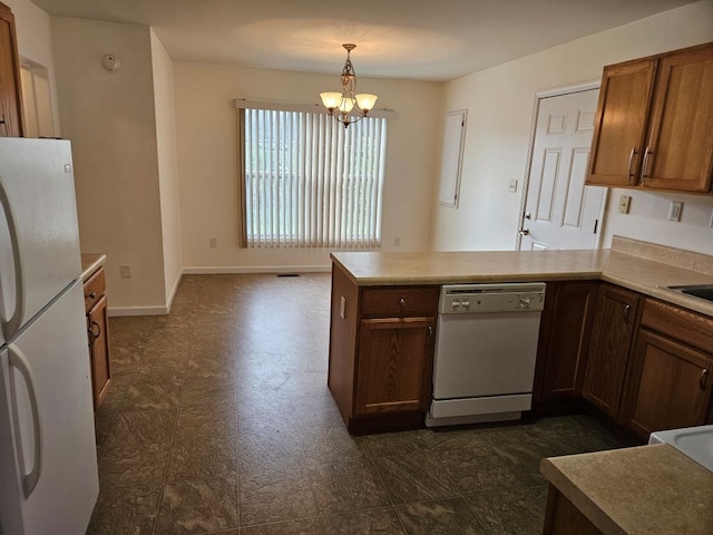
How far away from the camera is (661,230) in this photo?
2.97 meters

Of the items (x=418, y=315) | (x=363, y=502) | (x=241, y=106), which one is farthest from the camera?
(x=241, y=106)

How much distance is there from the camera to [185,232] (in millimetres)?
5645

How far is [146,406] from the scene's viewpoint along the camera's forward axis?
2.76 m

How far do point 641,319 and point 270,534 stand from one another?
2.05 meters

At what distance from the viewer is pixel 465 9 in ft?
10.0

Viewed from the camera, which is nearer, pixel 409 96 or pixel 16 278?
pixel 16 278

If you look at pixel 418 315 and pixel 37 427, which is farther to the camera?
pixel 418 315

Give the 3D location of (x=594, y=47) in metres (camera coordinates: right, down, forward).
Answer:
(1.78, -1.65, 3.45)

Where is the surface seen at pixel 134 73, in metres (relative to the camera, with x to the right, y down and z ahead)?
(-1.85, -1.62, 3.83)

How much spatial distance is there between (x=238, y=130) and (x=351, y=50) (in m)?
1.86

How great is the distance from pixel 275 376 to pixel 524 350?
1.66 meters

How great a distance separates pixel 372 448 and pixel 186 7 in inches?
124

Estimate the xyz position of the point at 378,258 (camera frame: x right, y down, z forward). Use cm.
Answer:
(13, -6, 276)

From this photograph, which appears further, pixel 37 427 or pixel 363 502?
pixel 363 502

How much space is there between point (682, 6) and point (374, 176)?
375cm

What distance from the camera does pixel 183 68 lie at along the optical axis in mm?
5234

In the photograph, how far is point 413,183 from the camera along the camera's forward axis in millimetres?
6246

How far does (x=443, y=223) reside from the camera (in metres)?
6.02

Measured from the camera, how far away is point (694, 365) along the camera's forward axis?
2.07 meters

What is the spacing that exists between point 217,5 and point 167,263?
7.91ft

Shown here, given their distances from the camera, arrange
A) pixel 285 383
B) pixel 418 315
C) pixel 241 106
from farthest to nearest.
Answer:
pixel 241 106 > pixel 285 383 > pixel 418 315

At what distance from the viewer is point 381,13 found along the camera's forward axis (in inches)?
126
